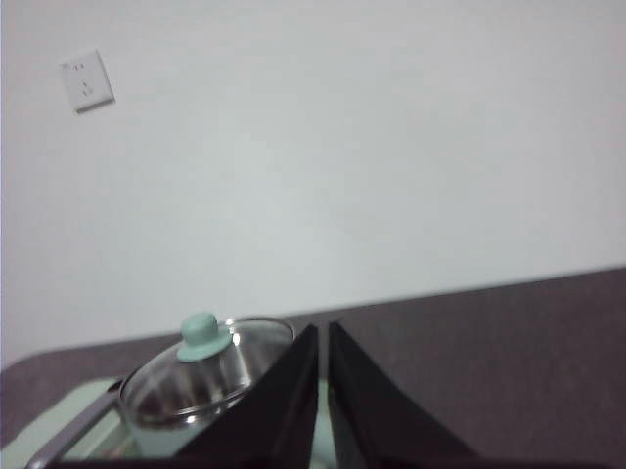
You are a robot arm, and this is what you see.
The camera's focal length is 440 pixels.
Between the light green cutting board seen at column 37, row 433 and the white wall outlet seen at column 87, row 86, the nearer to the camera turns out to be the light green cutting board.
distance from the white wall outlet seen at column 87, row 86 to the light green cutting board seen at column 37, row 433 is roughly sixty-one centimetres
